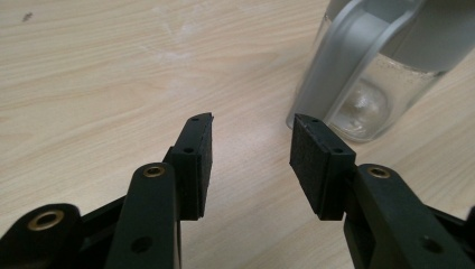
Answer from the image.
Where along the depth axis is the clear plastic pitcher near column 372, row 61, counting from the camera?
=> 102 mm
